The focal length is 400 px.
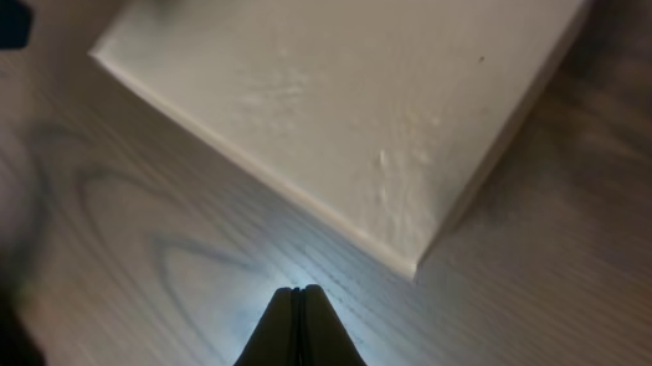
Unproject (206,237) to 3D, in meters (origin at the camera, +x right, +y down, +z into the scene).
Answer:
(-0.094, 0.043, 0.313)

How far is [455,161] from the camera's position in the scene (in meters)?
0.15

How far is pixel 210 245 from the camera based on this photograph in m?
0.31

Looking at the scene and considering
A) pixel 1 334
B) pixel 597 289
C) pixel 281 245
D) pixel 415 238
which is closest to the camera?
pixel 415 238

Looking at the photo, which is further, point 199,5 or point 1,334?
point 1,334

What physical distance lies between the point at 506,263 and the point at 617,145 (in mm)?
91

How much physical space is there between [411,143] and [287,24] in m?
0.08

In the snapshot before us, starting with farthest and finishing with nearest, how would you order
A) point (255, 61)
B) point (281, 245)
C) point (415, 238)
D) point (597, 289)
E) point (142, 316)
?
point (142, 316)
point (281, 245)
point (597, 289)
point (255, 61)
point (415, 238)

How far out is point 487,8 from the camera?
6.33 inches

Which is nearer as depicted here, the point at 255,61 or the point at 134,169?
the point at 255,61

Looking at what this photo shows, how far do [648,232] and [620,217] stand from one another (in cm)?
1.4

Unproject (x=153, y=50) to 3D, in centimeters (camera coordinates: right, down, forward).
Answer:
(-8.8, -6.7, 19.6)

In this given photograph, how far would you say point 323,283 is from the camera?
0.924 feet

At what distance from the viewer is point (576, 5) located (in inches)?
6.06

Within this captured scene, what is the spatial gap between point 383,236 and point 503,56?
83 millimetres

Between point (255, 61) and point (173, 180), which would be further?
point (173, 180)

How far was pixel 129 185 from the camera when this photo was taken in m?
0.34

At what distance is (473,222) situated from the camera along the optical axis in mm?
256

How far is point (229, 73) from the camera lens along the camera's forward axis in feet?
0.60

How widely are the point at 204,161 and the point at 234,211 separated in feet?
0.16

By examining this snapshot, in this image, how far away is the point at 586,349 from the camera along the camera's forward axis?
233 millimetres

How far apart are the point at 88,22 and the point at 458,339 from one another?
0.42 metres

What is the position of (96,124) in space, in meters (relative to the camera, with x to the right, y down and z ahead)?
(-0.214, -0.054, 0.360)
